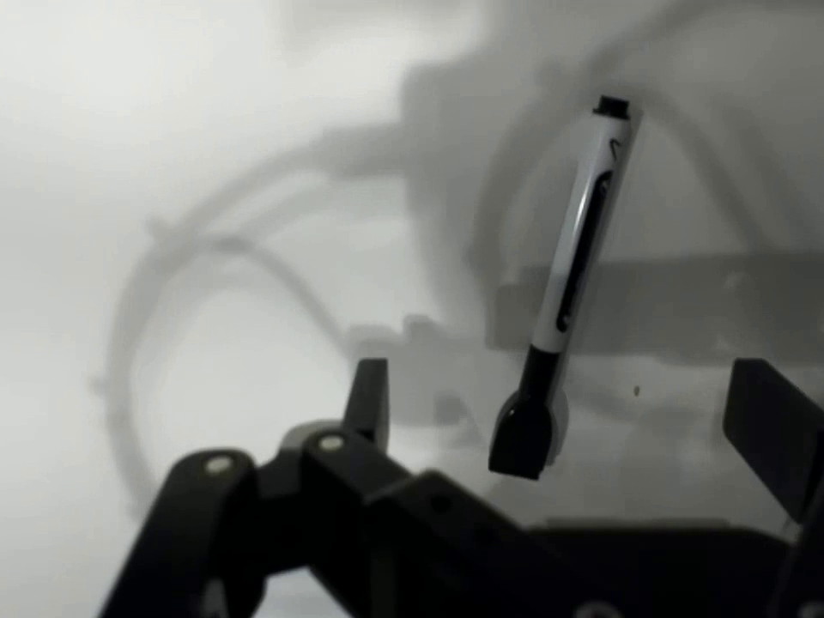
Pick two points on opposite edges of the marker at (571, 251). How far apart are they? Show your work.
Actual span ≈ 12.0 cm
Endpoints: (516, 475), (610, 97)
Apparent span = √((610 - 516)² + (475 - 97)²) = 390 px
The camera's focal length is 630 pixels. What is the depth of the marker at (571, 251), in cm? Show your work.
Distance = focal length × actual span / apparent span = 630 × 12.0 / 390 = 19.4 cm
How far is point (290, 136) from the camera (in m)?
0.186
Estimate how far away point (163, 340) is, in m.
0.211
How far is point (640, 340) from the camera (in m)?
0.201
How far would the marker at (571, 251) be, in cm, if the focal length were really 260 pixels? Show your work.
Distance = focal length × actual span / apparent span = 260 × 12.0 / 390 = 8.0 cm
